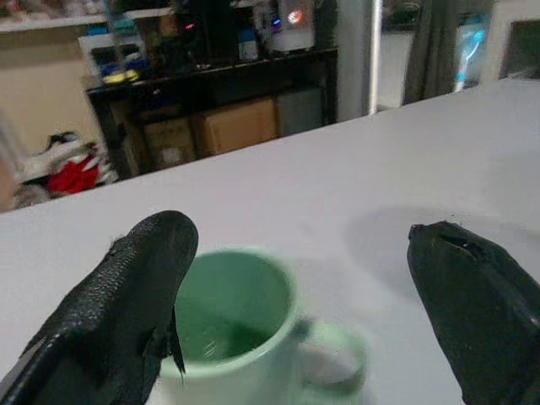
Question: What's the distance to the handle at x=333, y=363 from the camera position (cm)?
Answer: Maybe 20.8 centimetres.

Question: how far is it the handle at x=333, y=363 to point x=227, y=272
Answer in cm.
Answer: I'd say 8.5 centimetres.

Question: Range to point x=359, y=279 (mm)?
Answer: Roughly 270 millimetres from the viewpoint.

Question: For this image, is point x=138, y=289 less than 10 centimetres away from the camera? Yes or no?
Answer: Yes

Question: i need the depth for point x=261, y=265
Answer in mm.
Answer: 194 millimetres from the camera.

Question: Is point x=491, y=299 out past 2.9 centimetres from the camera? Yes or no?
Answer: Yes

